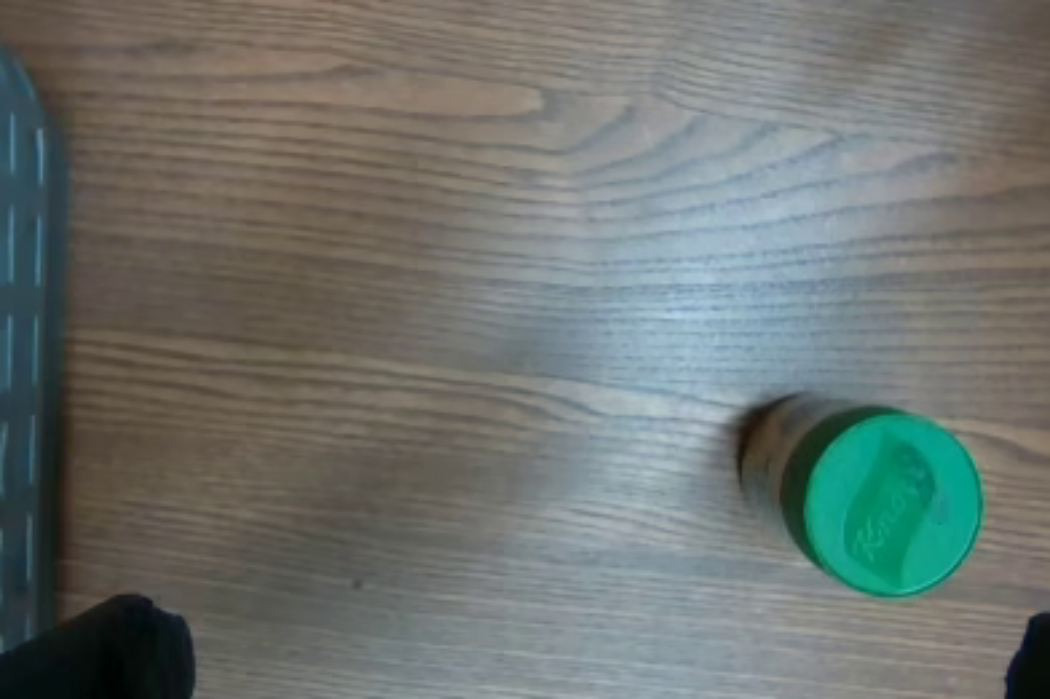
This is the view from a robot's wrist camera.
**Question:** What's the green lid's width? Say it as you would aloud.
**Answer:** six centimetres

**Question:** The green lid is how far from the camera? Say it as you would aloud.
**Answer:** thirty centimetres

